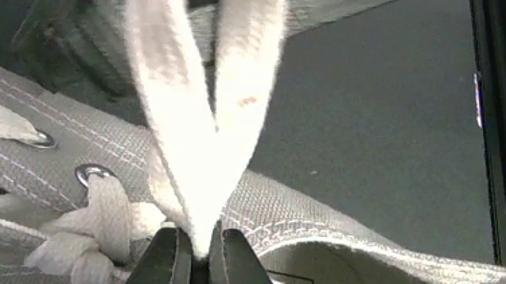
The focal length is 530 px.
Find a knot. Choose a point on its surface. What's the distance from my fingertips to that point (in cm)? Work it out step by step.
Where the fingertips would meet: at (197, 257), depth ≈ 9.6 cm
Knot: at (90, 240), depth ≈ 9.9 cm
Ahead = object depth - fingertip depth = 9.9 - 9.6 = 0.3 cm
Right of the fingertips ≈ -2.0 cm
Down from the fingertips ≈ -0.2 cm
Straight-line distance = sqrt(ahead^2 + right^2 + down^2) = sqrt(0.3^2 + (-2.0)^2 + (-0.2)^2) = 2.0 cm
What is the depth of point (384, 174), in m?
0.24
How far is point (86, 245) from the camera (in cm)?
9.8
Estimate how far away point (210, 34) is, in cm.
8.8
